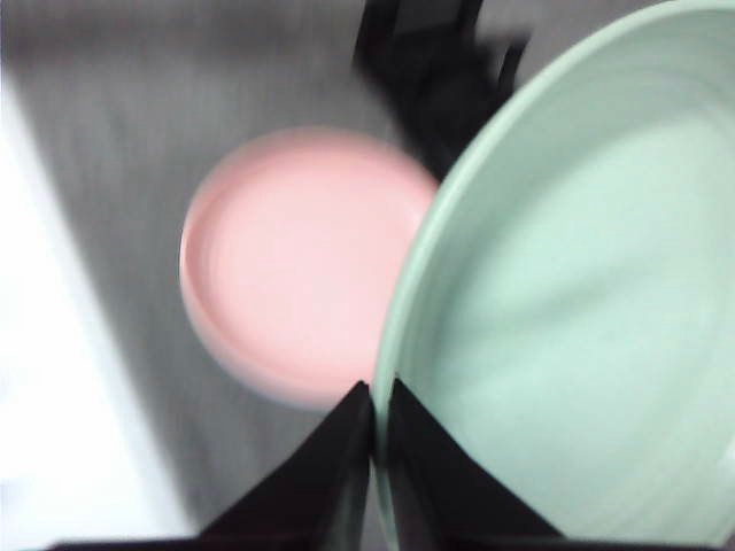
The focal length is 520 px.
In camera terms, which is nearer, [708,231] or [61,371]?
[708,231]

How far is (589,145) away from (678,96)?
30 mm

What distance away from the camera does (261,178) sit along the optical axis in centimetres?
39.1

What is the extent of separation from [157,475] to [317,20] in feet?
1.337

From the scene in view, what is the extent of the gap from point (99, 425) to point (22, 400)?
47mm

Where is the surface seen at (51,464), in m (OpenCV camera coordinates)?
(-0.190, 0.111, 0.303)

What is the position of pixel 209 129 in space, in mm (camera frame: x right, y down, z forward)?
(-133, -116, 415)

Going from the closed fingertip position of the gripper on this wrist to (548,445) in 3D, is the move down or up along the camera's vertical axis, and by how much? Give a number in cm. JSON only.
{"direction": "down", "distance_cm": 2.5}

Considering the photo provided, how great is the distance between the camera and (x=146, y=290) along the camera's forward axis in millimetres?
354

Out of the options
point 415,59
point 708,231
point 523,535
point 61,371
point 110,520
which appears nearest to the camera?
point 523,535

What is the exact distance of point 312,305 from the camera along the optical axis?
1.227 ft

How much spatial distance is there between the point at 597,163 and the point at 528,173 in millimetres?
26

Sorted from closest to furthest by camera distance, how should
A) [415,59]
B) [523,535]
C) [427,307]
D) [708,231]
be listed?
1. [523,535]
2. [427,307]
3. [708,231]
4. [415,59]

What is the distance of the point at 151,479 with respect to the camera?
0.313m

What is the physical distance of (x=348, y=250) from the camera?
399 millimetres

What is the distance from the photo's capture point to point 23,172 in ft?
1.203

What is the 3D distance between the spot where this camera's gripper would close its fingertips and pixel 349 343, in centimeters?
24.6

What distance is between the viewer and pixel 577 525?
0.557 feet

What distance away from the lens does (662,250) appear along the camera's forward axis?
16.7 cm

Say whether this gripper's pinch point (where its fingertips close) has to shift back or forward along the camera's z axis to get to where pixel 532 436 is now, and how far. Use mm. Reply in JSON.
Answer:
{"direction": "forward", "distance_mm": 40}

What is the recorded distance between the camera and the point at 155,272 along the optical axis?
1.183ft

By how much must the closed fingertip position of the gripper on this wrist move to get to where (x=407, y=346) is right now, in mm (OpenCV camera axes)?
(7, -12, 5)

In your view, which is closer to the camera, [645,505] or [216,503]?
[645,505]

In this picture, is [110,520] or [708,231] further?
[110,520]

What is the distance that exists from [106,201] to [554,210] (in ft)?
1.094

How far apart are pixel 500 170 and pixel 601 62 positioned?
33 millimetres

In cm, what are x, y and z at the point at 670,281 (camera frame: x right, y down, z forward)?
(9.8, 0.3, 17.3)
